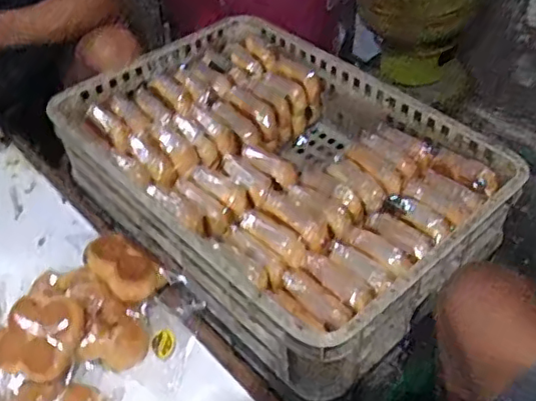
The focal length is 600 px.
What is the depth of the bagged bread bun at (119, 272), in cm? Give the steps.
Opposite edges: (95, 239), (152, 296)
Actual span ≈ 10.9 cm
Span in the image = √((152 − 95)² + (296 − 239)²) = 81 px
Distance = focal length × actual span / span in the image = 600 × 10.9 / 81 = 80.7 cm
